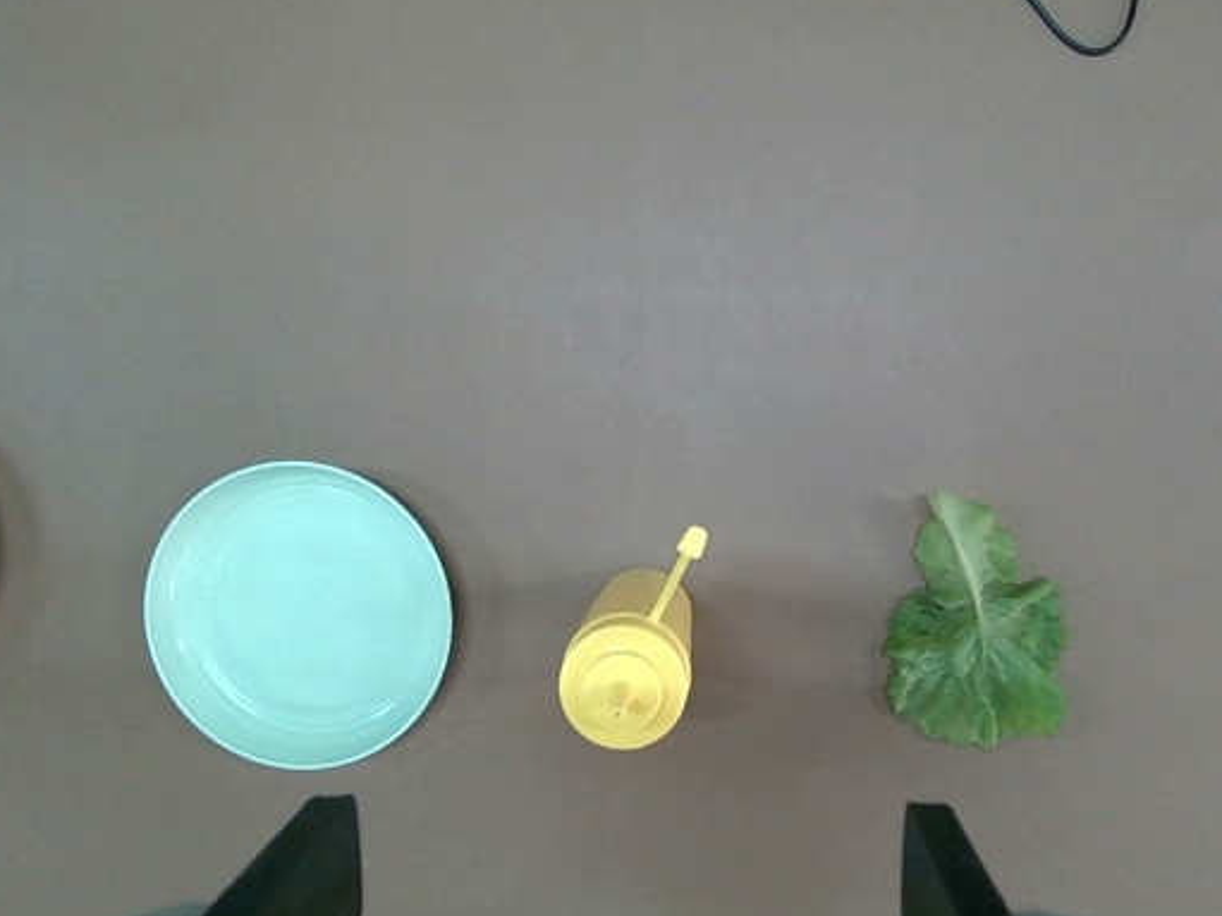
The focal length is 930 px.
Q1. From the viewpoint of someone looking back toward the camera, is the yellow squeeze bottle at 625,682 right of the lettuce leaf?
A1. yes

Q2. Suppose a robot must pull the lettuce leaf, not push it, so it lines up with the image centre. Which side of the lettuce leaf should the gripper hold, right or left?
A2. left

